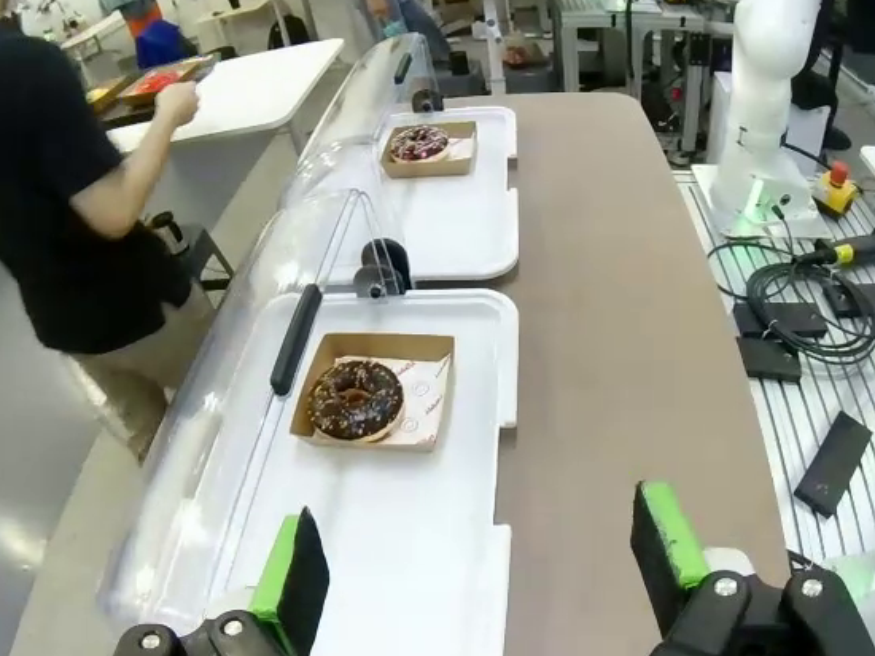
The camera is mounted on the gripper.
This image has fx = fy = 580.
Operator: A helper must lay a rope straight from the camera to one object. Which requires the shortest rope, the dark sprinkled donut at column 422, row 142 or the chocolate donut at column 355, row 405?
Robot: the chocolate donut
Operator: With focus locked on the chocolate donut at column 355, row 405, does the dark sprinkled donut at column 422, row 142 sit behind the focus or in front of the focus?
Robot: behind the focus
